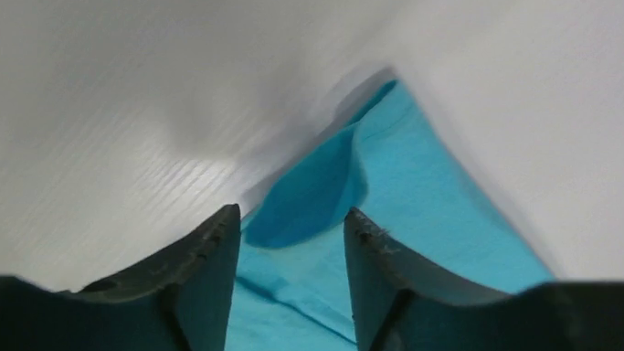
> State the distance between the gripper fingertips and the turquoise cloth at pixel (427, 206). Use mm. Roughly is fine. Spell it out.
eighty-nine millimetres
